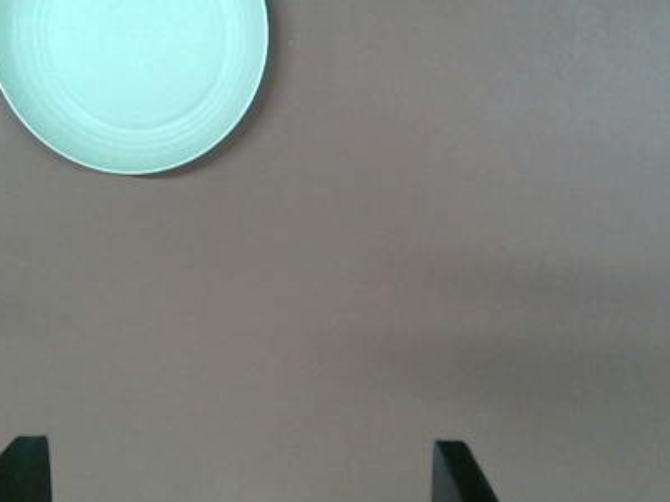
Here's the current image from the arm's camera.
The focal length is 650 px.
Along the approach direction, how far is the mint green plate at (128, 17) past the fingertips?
~388 millimetres
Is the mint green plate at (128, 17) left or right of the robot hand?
Left
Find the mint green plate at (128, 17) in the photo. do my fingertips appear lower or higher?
Lower
